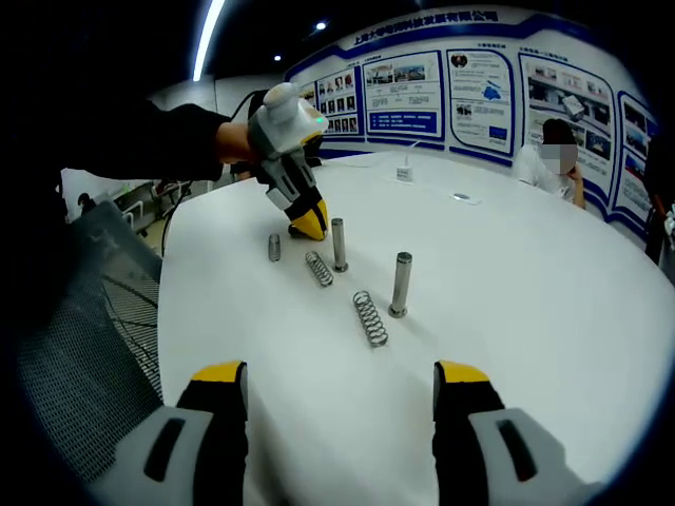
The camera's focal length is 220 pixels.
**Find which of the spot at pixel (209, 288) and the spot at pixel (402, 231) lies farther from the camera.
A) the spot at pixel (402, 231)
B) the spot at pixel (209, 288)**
A) the spot at pixel (402, 231)

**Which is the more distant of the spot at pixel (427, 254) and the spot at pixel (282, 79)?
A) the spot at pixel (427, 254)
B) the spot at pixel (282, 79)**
B) the spot at pixel (282, 79)

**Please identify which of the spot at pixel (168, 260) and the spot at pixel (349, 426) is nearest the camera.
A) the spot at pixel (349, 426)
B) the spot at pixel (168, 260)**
A) the spot at pixel (349, 426)

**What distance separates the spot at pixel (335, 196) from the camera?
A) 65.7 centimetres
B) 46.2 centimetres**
B) 46.2 centimetres

